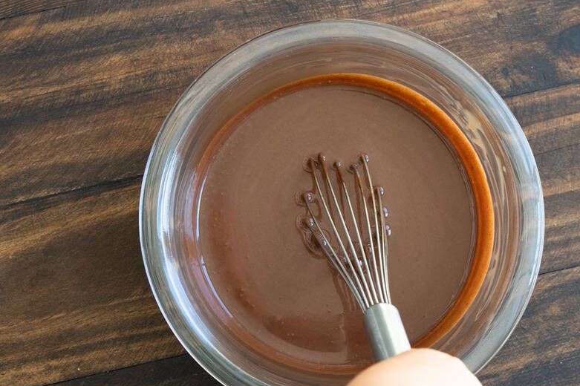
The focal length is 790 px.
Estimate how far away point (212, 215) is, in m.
0.44
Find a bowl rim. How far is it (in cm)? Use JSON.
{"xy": [237, 67], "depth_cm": 41.4}
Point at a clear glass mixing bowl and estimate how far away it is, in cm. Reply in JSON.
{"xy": [309, 61], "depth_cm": 44.0}
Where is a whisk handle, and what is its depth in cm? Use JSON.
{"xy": [385, 331], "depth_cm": 37.1}
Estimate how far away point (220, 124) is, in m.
0.44
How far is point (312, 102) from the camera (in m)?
0.44
